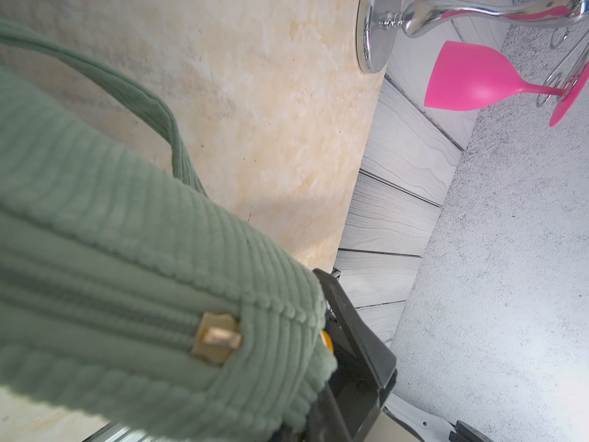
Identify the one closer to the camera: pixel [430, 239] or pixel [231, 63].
Pixel [231, 63].

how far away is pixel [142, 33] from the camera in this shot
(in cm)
~18 cm.

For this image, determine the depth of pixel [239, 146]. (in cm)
~29 cm.

